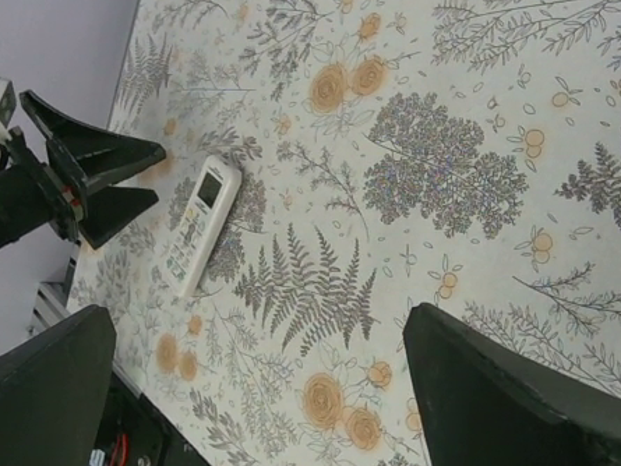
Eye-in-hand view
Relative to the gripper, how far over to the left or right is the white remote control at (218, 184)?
Left: 4 cm
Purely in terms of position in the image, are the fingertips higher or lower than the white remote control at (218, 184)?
Lower
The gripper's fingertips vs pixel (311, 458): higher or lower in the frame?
Higher
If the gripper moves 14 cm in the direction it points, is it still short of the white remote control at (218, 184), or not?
Yes
